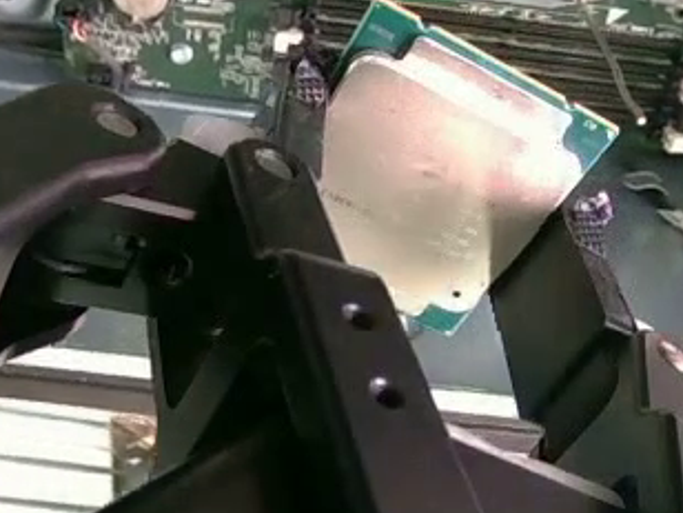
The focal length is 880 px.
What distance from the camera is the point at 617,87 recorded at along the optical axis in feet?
1.06

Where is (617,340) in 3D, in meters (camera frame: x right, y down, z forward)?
(0.040, 0.012, 0.127)

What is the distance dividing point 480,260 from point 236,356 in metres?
0.07

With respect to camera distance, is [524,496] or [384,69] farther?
[384,69]

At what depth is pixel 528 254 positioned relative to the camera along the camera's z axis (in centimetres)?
15.5

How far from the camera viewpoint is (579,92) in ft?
1.07

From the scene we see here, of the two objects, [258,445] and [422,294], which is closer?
[258,445]

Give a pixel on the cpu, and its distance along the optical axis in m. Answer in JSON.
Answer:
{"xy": [437, 167], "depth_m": 0.146}

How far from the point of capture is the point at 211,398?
0.10m

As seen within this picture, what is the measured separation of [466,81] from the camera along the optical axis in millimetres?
142

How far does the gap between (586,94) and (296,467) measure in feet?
0.91

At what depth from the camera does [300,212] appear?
0.11 m

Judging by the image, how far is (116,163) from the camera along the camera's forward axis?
10.1 cm

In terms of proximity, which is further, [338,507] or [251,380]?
[251,380]

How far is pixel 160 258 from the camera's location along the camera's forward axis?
10.9 centimetres

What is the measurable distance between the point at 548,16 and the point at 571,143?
0.18 m

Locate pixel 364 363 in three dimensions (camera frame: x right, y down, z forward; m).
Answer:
(0.002, 0.010, 0.083)

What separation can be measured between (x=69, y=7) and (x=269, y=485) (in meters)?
0.27
